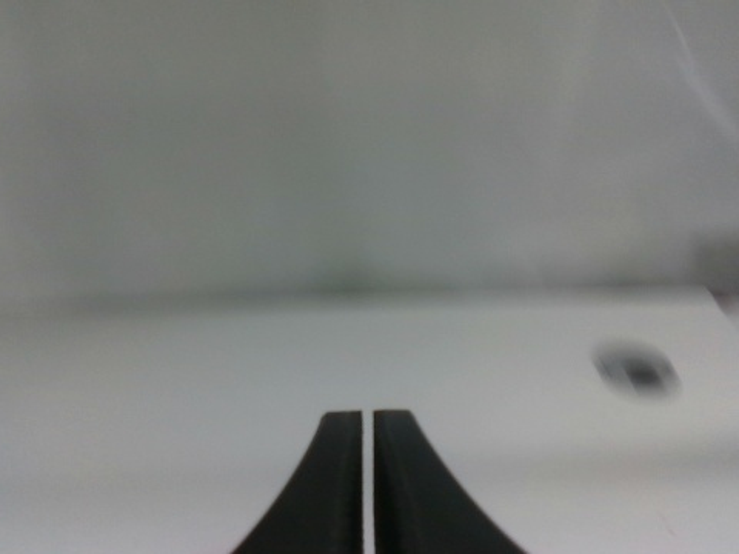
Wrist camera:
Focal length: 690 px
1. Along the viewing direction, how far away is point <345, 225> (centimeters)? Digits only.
60
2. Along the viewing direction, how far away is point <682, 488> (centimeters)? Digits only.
43
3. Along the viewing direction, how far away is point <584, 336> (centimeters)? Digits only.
59
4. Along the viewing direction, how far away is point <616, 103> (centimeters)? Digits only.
58
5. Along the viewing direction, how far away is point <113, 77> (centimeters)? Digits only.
51
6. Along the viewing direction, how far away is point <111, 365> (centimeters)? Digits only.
54
